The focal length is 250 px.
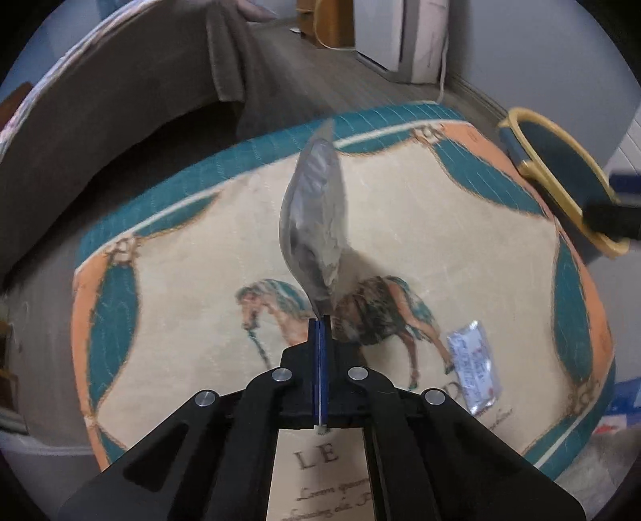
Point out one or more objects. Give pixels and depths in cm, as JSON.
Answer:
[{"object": "blister pack", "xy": [317, 225], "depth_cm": 8.2}, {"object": "small foil sachet", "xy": [473, 371], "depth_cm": 12.5}, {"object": "cushion", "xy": [401, 225], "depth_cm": 17.9}]

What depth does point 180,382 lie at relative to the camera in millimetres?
138

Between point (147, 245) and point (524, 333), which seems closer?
point (524, 333)

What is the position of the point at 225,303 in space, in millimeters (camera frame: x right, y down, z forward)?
(-67, 27, 162)

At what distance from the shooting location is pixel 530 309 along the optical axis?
13.6 cm

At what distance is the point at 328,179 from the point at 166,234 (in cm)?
17.1

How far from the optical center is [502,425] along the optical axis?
106 millimetres

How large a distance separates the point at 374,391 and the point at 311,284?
0.153 feet

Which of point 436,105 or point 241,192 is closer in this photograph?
point 241,192

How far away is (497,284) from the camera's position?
5.90 inches

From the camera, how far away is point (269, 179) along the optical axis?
19.9cm

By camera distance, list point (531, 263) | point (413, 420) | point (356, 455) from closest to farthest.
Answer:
point (413, 420), point (356, 455), point (531, 263)

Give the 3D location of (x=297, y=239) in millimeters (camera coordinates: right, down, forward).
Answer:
(-8, -8, 79)

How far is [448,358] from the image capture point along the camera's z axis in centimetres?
13.4

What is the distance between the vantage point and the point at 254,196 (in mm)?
194

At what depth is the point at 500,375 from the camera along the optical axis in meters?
0.122

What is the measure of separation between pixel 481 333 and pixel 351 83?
0.955 metres

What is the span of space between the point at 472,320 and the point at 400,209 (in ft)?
0.329
